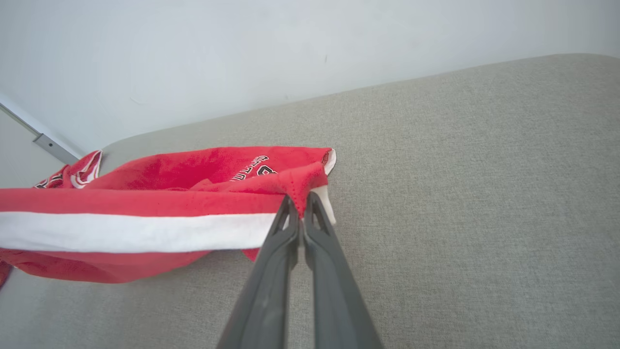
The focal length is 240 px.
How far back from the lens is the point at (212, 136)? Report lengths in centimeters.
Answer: 40.6
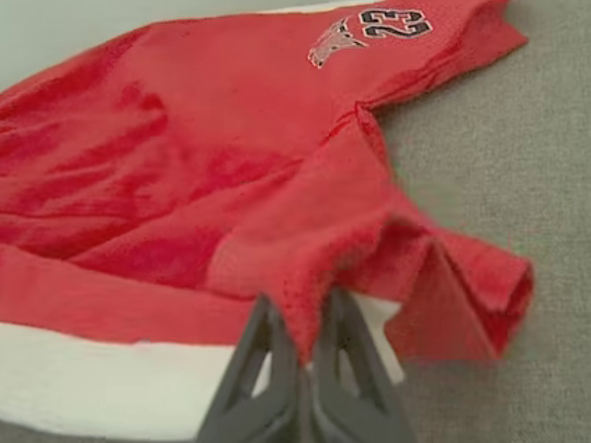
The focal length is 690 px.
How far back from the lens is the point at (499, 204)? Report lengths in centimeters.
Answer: 22.3
